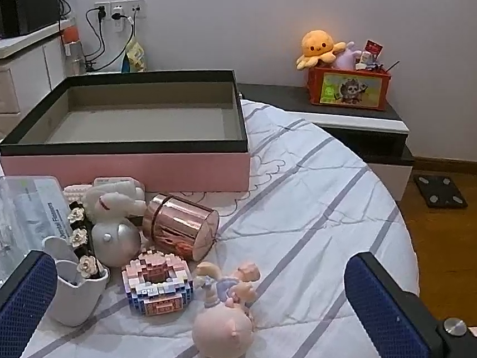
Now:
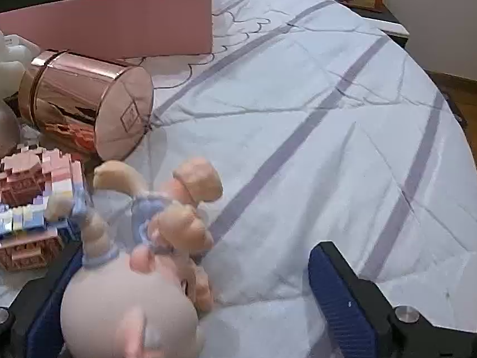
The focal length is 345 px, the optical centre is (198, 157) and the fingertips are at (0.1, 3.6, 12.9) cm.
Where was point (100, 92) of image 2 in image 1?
[196, 225]
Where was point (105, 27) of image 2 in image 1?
[182, 172]
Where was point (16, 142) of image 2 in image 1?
[139, 246]
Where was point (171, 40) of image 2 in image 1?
[224, 183]
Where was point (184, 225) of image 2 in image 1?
[247, 290]
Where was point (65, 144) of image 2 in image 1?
[171, 249]
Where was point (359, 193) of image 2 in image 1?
[330, 276]
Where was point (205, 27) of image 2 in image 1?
[245, 175]
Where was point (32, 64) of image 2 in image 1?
[152, 203]
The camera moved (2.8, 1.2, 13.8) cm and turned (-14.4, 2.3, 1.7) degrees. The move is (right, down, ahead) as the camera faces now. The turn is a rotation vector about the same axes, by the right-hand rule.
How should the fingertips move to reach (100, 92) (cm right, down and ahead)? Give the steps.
Same point in image 1: (196, 225)
Lens distortion: small
With the camera's turn undone = (196, 225) rotated by (14.4, -2.3, -1.7) degrees = (183, 138)
Disparity in x = 183 - 100 = 83 px
Pixels from centre = 183 - 198 = -15 px
Depth = (focal length * move right - pixels from centre * move ahead) / disparity = (345 * 2.8 - (-15) * 13.8) / 83 = (966 - (-207)) / 83 = 1173 / 83 = 14.1 cm
Right of the camera ≈ -4.2 cm
Down from the camera ≈ -2.8 cm
Offset = (right, down, depth) - fingertips = (-4.2, -2.8, 14.1) - (0.1, 3.6, 12.9) = (-4.3, -6.4, 1.2) cm
Is that point where the fingertips would close? no
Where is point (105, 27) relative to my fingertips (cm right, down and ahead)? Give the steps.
Same point in image 1: (182, 172)
Lens distortion: too large to triangulate
Depth by eye ≈ 20.3 cm
Right of the camera ≈ -6.0 cm
Down from the camera ≈ -8.3 cm
Offset = (right, down, depth) - fingertips = (-6.0, -8.3, 20.3) - (0.1, 3.6, 12.9) = (-6.1, -11.9, 7.4) cm
Is that point where the fingertips would close? no
